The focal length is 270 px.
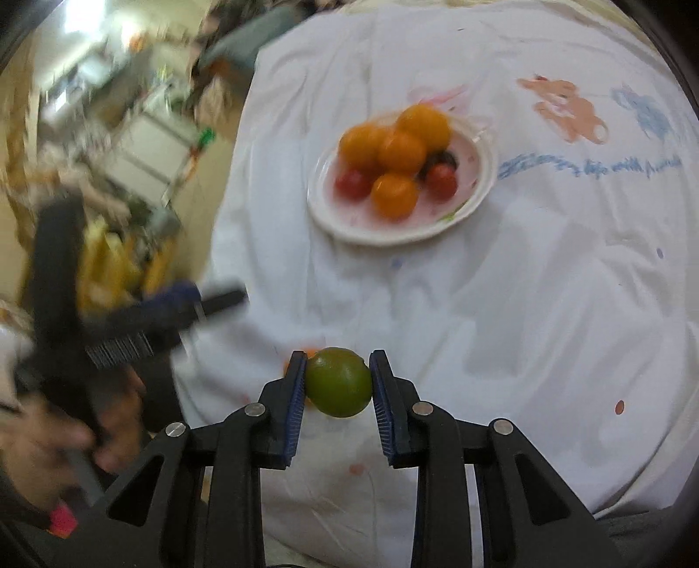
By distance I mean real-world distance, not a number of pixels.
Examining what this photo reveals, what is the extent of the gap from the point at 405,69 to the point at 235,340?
46.4cm

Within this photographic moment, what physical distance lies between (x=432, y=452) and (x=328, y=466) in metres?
0.149

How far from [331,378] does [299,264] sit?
18.2cm

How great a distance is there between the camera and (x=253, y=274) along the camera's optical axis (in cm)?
28.7

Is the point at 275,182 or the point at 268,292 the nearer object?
the point at 268,292

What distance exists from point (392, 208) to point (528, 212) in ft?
0.398

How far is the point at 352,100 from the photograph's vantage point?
1.097 ft

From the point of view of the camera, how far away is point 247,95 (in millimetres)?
444

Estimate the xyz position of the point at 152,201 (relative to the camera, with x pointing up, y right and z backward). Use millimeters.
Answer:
(799, -1666, -1877)

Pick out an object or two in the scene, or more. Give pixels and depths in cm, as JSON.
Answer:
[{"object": "green fruit", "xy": [338, 381], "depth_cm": 10.5}, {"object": "plate", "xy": [482, 192], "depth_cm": 19.1}]

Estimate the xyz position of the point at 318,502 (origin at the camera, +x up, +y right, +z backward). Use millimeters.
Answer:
(-167, -17, -165)

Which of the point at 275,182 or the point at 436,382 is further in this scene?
the point at 275,182

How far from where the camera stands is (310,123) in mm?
346

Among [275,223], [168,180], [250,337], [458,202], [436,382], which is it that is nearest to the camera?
[436,382]

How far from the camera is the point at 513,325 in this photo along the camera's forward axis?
0.159m

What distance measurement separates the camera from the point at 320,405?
4.22 inches

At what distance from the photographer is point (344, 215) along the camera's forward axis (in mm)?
266

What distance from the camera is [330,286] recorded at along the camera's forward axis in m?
0.250
